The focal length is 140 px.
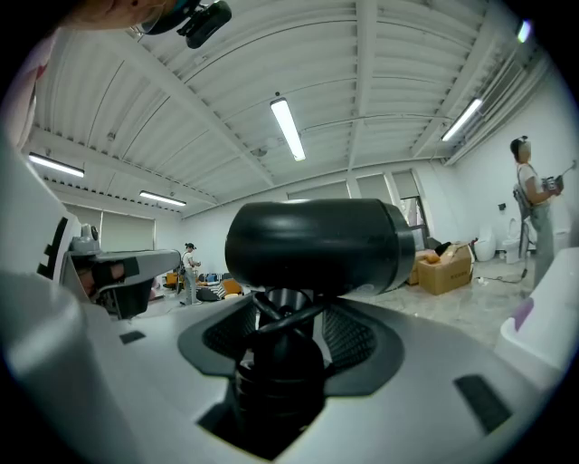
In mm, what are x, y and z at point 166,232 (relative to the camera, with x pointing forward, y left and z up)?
(3701, 4165, -81)

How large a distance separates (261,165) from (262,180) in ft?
2.37

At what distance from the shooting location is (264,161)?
8.336 ft

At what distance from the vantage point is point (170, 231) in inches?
152.43

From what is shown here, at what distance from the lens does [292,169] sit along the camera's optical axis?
298.8 centimetres

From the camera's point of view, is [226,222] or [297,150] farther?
[226,222]

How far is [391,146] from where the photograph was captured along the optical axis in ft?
7.38

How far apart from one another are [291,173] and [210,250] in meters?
3.25

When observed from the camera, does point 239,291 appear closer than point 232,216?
Yes

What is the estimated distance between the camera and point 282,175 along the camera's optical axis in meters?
3.15

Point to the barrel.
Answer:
(317,244)

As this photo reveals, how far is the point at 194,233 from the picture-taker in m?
4.13

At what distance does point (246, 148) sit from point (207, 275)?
143.79 inches

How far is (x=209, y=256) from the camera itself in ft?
12.56

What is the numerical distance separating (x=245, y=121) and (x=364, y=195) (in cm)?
277.7

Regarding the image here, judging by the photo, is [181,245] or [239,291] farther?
[181,245]

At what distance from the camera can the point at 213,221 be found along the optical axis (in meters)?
3.91

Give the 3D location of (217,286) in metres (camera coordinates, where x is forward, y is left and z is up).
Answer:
(2.862, 1.681, -1.332)
